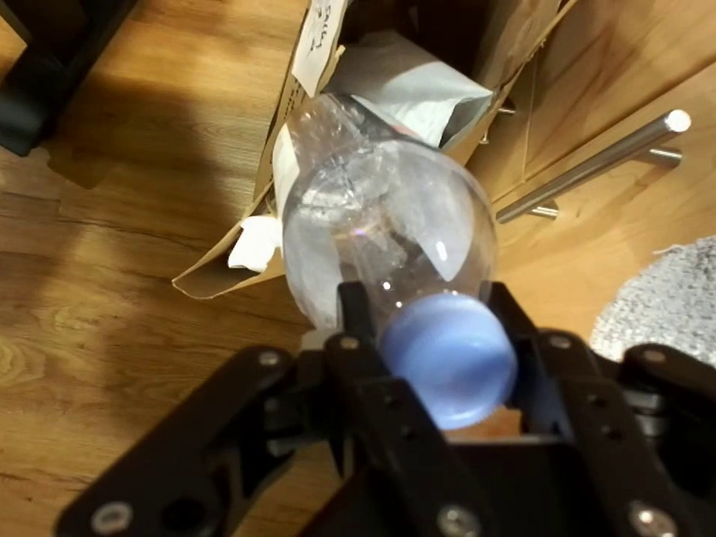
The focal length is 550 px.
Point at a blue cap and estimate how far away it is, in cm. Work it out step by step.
Pixel: (450, 358)
Endpoints: (410, 305), (497, 407)
Size in pixels = √((497 − 410)² + (407 − 305)²) = 134 px
Actual size ≈ 3.4 cm
Distance from the camera = focal length × actual size ÷ size in pixels = 550 × 3.4 ÷ 134 = 14.0 cm
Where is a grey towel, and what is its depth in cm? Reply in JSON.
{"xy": [711, 313], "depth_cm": 16.4}
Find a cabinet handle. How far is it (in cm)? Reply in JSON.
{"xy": [600, 164], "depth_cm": 29.8}
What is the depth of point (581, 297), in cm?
35.6
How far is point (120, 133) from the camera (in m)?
0.87
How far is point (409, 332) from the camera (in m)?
0.14
